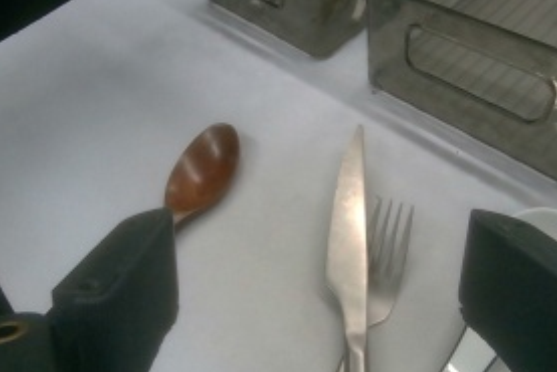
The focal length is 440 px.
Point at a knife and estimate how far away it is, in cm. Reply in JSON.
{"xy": [346, 246], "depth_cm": 22.3}
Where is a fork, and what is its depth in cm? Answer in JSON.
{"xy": [387, 240], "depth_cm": 23.9}
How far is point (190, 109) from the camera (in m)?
0.323
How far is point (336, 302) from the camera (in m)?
0.225
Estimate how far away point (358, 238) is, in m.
0.224
